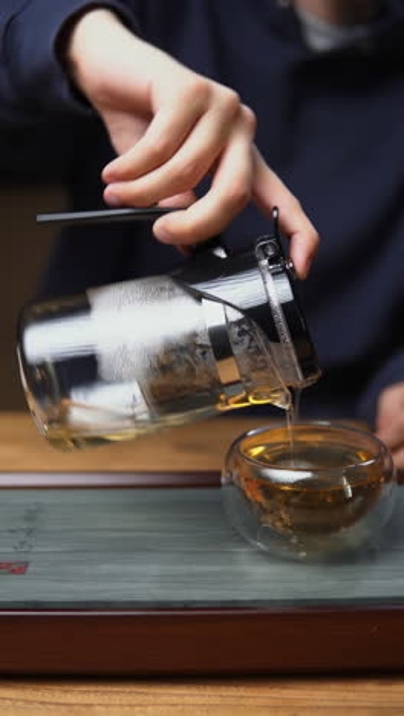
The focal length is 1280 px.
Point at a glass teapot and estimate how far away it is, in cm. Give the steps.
Location: (166, 343)
Edge pixels: (22, 380), (297, 309)
Apparent size = sqrt((297 - 22)**2 + (380 - 309)**2) = 284 px
Actual size ~ 12.8 cm
Distance = focal length * actual size / apparent size = 1280 * 12.8 / 284 = 57.7 cm
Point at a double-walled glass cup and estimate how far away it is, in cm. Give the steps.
Location: (309, 490)
Edge pixels: (222, 485), (395, 493)
Apparent size = sqrt((395 - 222)**2 + (493 - 485)**2) = 173 px
Actual size ~ 7.6 cm
Distance = focal length * actual size / apparent size = 1280 * 7.6 / 173 = 56.2 cm
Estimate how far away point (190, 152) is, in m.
0.612
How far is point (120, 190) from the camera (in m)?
0.605
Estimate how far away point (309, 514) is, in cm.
55.3
